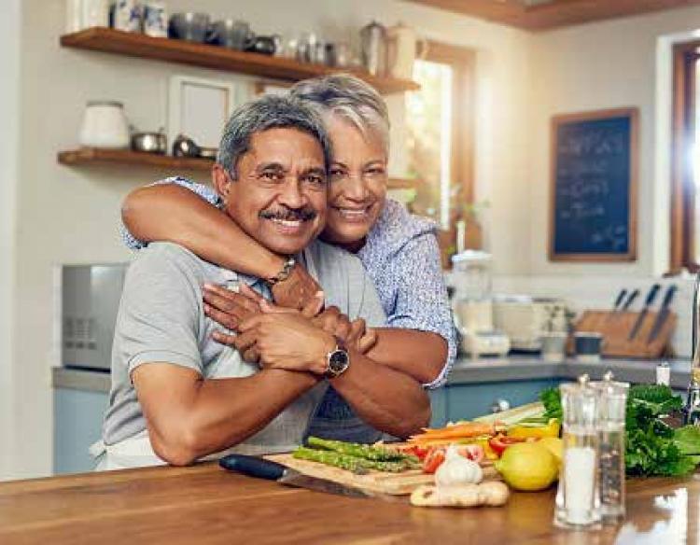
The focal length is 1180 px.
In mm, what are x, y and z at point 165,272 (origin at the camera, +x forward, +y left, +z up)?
(2082, 324, 1)

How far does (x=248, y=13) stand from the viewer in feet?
15.1

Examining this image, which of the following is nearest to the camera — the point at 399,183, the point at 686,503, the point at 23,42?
the point at 686,503

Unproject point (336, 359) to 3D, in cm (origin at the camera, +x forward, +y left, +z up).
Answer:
(203, 2, -15)

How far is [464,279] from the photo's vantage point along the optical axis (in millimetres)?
5203

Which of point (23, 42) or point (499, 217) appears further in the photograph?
point (499, 217)

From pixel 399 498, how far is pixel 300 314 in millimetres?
550

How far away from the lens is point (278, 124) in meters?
2.16

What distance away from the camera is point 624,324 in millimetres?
5172

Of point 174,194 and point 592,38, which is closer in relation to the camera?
point 174,194

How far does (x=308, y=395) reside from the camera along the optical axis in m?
2.18

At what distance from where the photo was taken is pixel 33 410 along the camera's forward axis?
13.1 ft

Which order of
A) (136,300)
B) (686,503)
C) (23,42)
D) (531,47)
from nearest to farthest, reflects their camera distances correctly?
(686,503) → (136,300) → (23,42) → (531,47)

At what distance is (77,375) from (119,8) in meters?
1.25

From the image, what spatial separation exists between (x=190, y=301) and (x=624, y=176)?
375cm

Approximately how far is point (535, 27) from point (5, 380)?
3186 millimetres

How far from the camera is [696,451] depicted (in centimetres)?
195

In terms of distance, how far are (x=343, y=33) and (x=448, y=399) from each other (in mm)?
1670

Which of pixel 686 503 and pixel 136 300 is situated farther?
pixel 136 300

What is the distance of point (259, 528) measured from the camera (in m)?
1.41

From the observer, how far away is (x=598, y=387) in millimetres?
1493

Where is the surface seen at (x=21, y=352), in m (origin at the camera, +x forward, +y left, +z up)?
(3.96, 1.10, -0.27)

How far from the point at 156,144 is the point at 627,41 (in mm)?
2434
